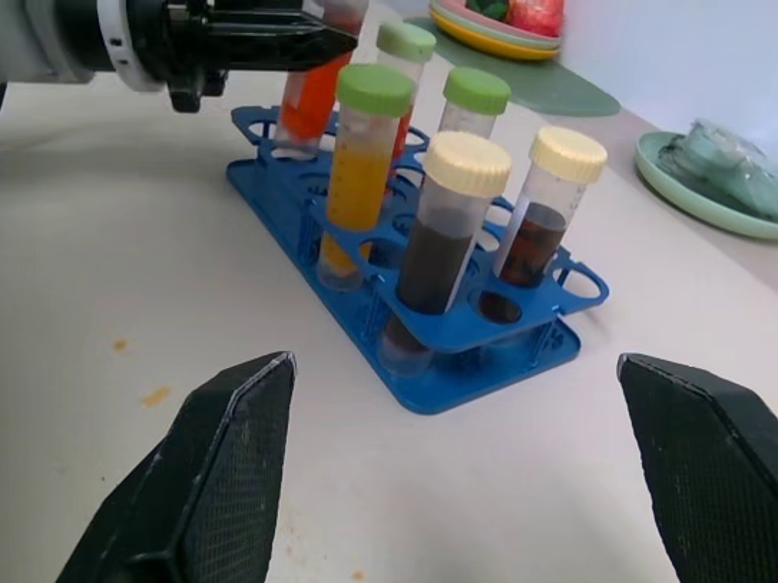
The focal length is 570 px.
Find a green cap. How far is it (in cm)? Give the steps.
Pixel: (473, 89)
Opposite edges: (448, 81), (507, 101)
Apparent size = sqrt((507 - 448)^2 + (101 - 81)^2) = 62 px
True size ≈ 3.2 cm
Distance = focal length * true size / apparent size = 570 * 3.2 / 62 = 29.4 cm
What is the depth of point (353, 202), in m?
0.28
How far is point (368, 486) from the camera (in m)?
0.24
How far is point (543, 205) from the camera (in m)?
0.27
